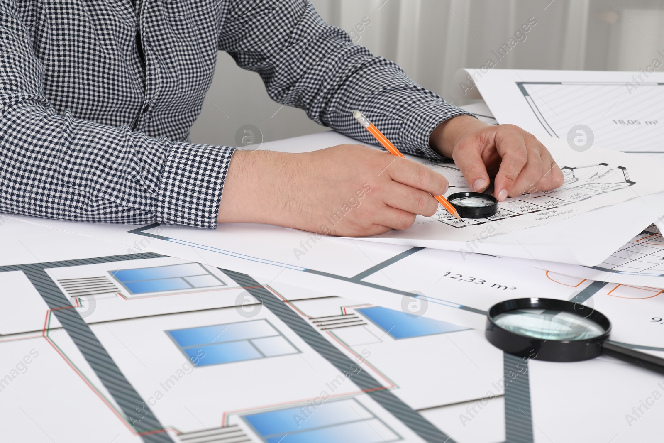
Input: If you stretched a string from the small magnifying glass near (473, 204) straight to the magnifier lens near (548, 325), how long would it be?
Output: ~220mm
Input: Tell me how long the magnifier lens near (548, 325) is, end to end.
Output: ~73mm
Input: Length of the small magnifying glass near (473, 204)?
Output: ~44mm
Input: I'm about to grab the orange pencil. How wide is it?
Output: ~6mm
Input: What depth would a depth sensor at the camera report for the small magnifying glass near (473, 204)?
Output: ~787mm
